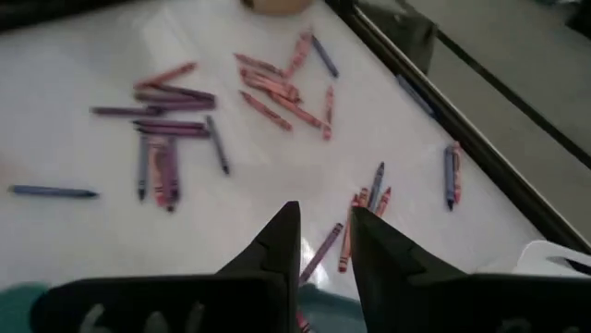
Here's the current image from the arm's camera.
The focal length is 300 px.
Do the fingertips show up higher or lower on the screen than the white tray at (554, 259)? higher
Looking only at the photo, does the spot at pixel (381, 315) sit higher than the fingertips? no
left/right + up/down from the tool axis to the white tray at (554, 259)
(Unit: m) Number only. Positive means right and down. (0.231, 0.123)
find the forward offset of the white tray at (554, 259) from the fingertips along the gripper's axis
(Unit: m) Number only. 0.136
